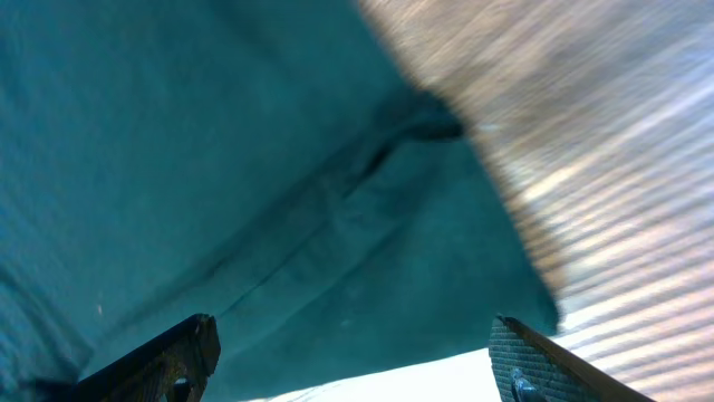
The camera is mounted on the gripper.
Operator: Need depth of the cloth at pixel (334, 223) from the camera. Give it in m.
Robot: 0.162 m
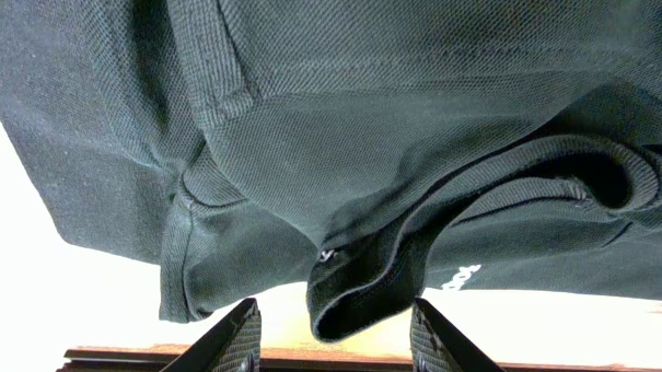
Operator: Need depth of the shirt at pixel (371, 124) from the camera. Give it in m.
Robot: 0.103 m
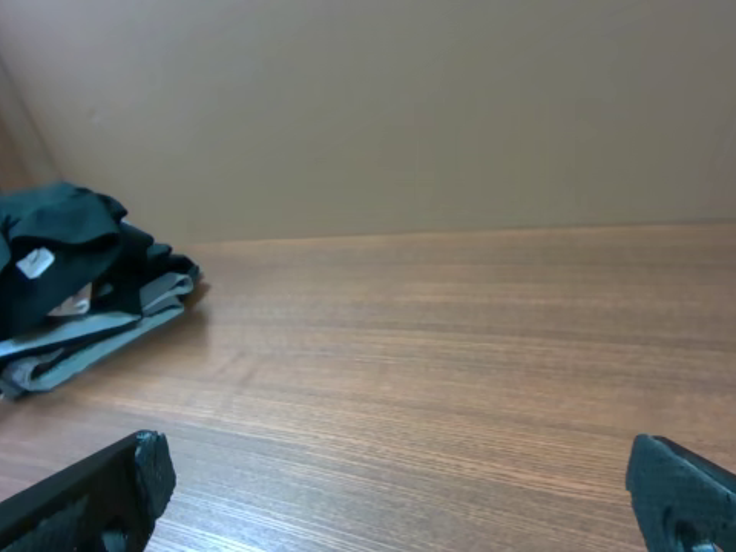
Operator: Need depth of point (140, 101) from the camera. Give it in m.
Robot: 0.777 m
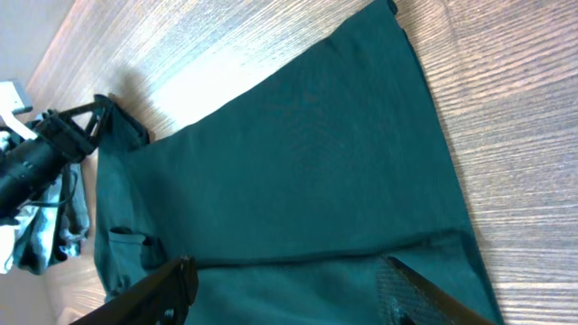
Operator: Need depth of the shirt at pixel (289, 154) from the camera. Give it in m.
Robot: 0.282 m
